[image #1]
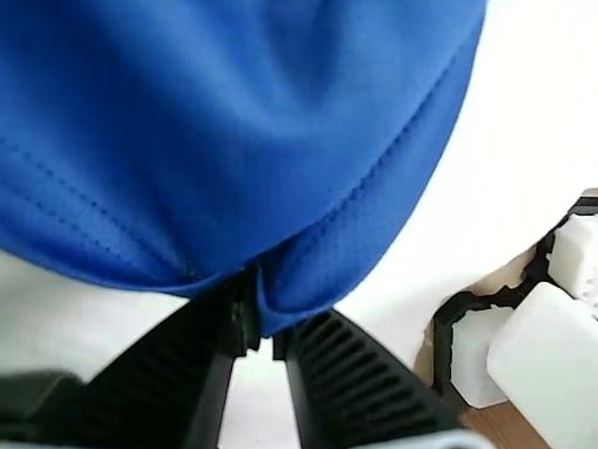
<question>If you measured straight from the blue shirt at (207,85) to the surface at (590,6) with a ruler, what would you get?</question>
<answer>Approximately 11.5 centimeters.</answer>
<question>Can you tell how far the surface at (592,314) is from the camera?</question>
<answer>Somewhere near 21.7 centimeters.</answer>
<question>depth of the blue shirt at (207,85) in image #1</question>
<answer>It's about 10.4 centimeters away.</answer>
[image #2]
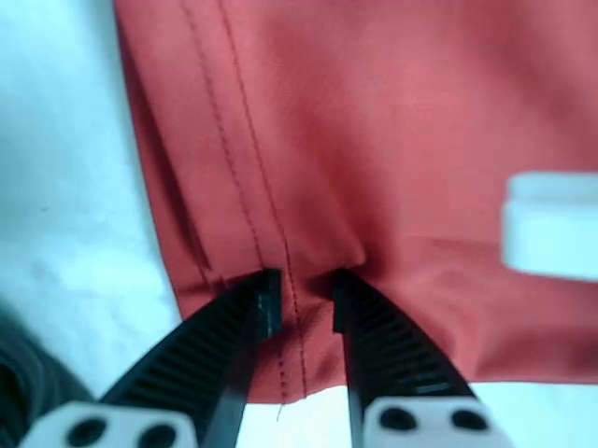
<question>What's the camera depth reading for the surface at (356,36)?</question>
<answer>I'd say 9.7 centimeters.</answer>
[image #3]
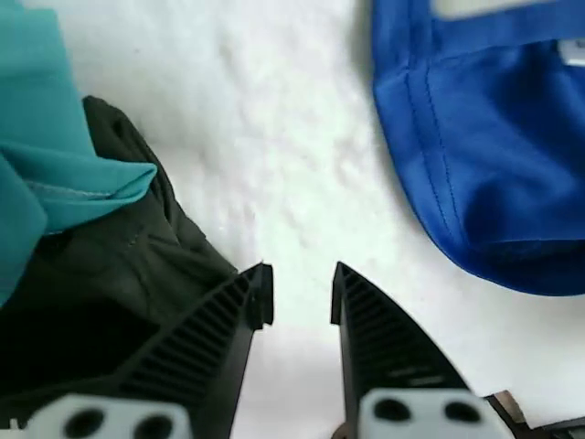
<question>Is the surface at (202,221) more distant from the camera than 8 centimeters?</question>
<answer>yes</answer>
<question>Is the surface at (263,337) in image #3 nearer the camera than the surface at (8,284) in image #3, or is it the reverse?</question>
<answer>It looks like the surface at (8,284) in image #3 is nearer.</answer>
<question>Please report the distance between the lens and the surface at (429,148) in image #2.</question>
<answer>Approximately 11.1 centimeters.</answer>
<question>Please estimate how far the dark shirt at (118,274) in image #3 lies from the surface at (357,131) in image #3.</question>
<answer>~9.4 centimeters</answer>
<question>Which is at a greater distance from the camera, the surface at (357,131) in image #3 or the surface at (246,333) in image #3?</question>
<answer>The surface at (357,131) in image #3 is further away.</answer>
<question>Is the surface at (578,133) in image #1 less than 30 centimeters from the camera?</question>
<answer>yes</answer>
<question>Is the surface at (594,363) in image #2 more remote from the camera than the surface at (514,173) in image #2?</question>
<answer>yes</answer>
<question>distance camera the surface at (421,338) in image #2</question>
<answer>Roughly 9.8 centimeters from the viewpoint.</answer>
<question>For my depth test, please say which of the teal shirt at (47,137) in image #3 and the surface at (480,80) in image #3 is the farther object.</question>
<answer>The surface at (480,80) in image #3 lies farther out.</answer>
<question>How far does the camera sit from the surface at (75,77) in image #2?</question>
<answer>Estimated at 9.6 centimeters.</answer>
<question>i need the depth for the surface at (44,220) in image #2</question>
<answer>About 11.4 centimeters.</answer>
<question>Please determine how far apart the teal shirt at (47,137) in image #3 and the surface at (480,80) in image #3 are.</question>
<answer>They're about 13.5 centimeters apart.</answer>
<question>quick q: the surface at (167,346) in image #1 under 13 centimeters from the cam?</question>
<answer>yes</answer>
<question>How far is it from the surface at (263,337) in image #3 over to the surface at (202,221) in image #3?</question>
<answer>roughly 7.6 centimeters</answer>
